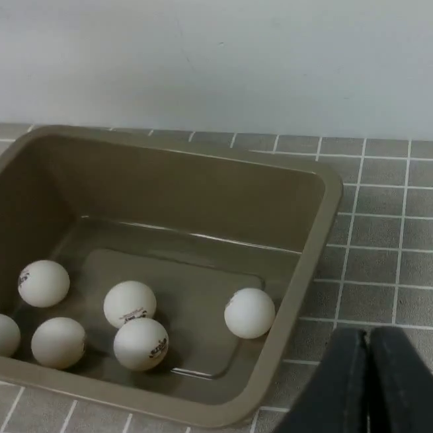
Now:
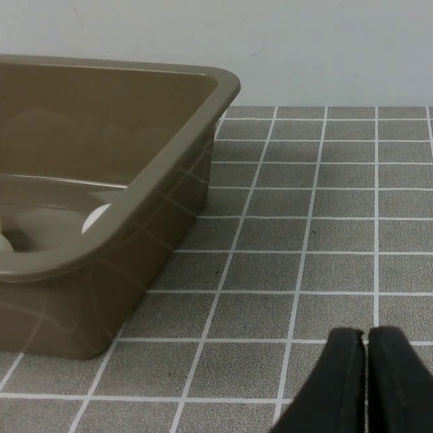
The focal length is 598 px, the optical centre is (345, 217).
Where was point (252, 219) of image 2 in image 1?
[349, 285]
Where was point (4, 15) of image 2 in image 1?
[126, 64]
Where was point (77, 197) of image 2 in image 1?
[208, 253]
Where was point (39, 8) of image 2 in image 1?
[157, 60]
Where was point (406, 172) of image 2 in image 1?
out of view
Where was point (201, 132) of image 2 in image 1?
[318, 261]
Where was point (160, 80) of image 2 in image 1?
[275, 176]
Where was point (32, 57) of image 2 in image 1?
[167, 145]
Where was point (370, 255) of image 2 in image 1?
out of view
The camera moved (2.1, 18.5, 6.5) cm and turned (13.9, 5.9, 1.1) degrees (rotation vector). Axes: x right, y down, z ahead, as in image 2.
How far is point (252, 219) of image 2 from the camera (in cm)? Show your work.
Same point in image 1: (349, 285)
Lens distortion: small
Without the rotation = (349, 285) rotated by (-13.9, -5.9, -1.1) degrees = (288, 441)
Parallax in y = 441 - 219 = 222 px
Pixels from centre = 441 - 217 = 224 px
Depth = (focal length * move down - pixels from centre * move ahead) / parallax = (598 * 18.5 - 224 * 6.5) / 222 = (11063 - 1456) / 222 = 9607 / 222 = 43.3 cm
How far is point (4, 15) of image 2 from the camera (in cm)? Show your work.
Same point in image 1: (126, 64)
Lens distortion: small
Without the rotation = (126, 64) rotated by (-13.9, -5.9, -1.1) degrees = (60, 214)
Parallax in y = 214 - 15 = 199 px
Pixels from centre = 214 - 217 = -3 px
Depth = (focal length * move down - pixels from centre * move ahead) / parallax = (598 * 18.5 - (-3) * 6.5) / 199 = (11063 - (-19.5)) / 199 = 11082.5 / 199 = 55.7 cm
